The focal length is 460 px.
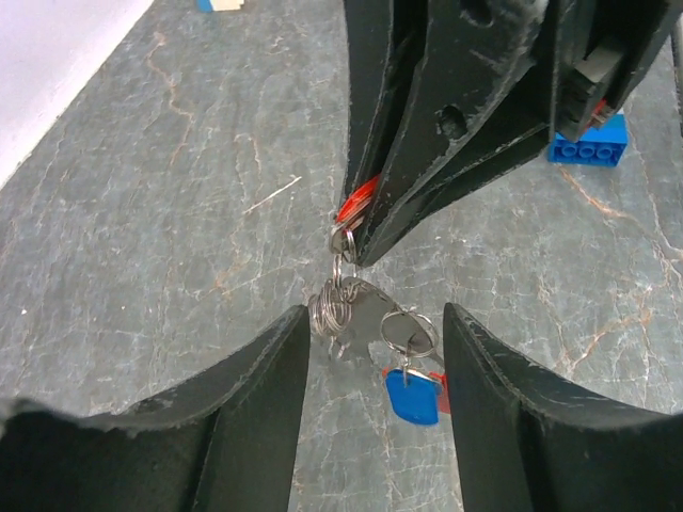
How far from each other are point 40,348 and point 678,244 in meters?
0.563

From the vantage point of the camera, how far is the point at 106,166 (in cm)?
53.2

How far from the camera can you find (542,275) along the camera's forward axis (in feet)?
1.247

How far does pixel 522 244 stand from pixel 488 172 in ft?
0.872

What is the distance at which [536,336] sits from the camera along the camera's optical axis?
35.5cm

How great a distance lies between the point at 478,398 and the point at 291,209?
38.3cm

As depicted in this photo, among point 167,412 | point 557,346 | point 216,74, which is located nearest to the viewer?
point 167,412

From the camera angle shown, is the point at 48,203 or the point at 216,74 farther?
the point at 216,74

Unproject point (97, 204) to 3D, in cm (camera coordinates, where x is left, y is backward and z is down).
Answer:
(25.4, -50.4, -5.4)

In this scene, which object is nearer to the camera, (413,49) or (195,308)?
(413,49)

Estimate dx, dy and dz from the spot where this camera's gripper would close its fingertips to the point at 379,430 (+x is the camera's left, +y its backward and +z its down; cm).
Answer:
(-1.7, -19.1, 11.0)

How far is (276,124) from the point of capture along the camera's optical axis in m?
0.525

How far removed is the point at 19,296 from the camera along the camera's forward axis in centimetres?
45.9

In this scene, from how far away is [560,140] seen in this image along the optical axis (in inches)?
16.34

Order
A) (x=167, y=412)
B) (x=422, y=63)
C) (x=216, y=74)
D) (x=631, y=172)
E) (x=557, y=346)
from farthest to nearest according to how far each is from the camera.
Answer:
1. (x=216, y=74)
2. (x=631, y=172)
3. (x=557, y=346)
4. (x=422, y=63)
5. (x=167, y=412)

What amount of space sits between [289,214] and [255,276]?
0.071 m

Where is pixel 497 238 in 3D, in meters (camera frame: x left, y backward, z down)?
(-0.141, -0.405, -0.016)

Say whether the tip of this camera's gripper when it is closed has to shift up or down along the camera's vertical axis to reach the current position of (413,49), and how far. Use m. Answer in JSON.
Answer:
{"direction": "up", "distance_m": 0.067}

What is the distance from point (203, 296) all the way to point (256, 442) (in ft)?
1.172

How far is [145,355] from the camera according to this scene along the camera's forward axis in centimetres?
40.4

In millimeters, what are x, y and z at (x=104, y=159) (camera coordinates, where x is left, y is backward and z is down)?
(264, -539, -108)

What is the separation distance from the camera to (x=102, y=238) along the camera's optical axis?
0.479m

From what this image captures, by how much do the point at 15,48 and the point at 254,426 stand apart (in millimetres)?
650

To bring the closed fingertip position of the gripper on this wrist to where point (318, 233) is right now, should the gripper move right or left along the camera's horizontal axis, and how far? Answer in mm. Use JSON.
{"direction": "left", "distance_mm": 32}

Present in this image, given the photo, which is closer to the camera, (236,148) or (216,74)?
(236,148)

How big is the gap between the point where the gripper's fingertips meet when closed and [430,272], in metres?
0.259

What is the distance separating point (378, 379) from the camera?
35.9cm
